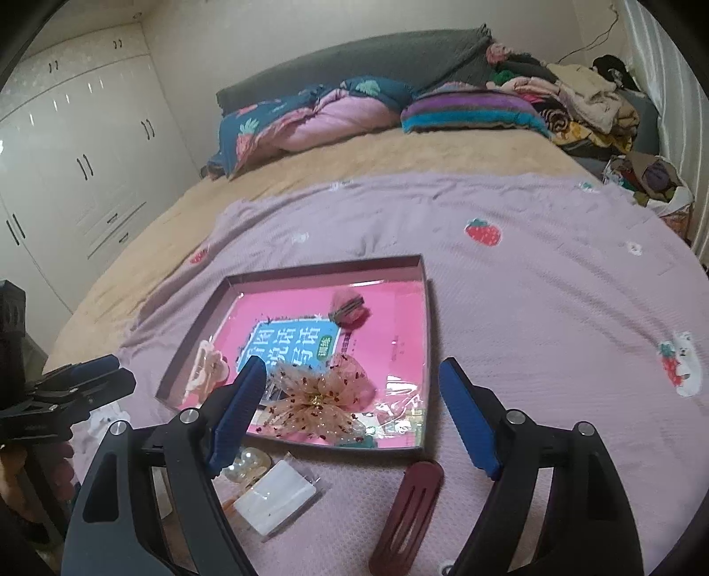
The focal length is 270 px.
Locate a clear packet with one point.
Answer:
(277, 496)

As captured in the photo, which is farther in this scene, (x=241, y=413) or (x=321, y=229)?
(x=321, y=229)

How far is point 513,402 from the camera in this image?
0.19 meters

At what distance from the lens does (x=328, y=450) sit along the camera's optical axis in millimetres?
188

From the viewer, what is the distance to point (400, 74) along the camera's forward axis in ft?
4.54

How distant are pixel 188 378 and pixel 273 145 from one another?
1.17 m

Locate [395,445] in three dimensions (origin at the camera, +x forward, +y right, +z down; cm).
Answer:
(20.1, 3.6, 12.9)

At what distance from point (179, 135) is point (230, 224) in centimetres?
255.2

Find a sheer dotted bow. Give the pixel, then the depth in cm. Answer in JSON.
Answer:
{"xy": [317, 399], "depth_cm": 23.0}

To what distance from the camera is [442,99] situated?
0.86 metres

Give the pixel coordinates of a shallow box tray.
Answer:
(423,310)

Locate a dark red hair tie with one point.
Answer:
[350,308]

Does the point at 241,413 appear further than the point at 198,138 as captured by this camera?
No

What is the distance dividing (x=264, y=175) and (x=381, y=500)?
1137 millimetres

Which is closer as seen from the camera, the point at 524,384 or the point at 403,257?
the point at 524,384

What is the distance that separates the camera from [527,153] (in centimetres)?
59.6

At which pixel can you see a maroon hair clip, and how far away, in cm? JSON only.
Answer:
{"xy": [410, 514], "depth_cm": 14.9}

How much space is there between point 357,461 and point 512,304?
227mm

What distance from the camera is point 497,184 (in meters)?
0.48

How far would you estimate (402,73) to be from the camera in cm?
137.6

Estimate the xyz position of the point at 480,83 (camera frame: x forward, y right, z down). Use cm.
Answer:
(127.7, 86.2, -139.3)

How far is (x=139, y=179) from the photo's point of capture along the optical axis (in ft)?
5.70
